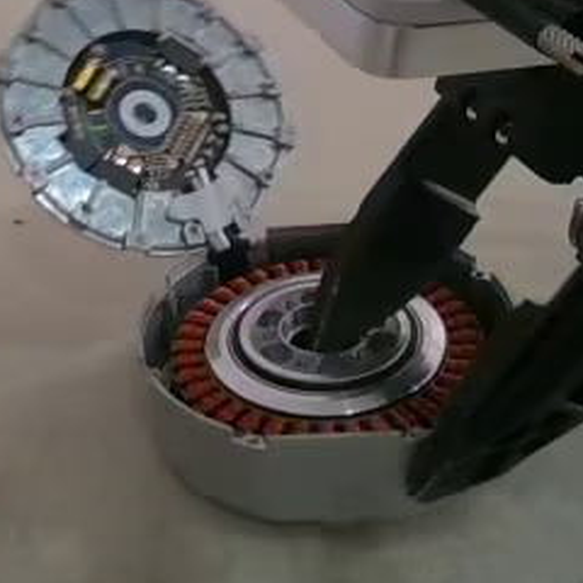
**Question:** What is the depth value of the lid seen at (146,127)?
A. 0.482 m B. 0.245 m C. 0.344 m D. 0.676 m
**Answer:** B

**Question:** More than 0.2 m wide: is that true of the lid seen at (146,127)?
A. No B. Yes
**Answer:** A

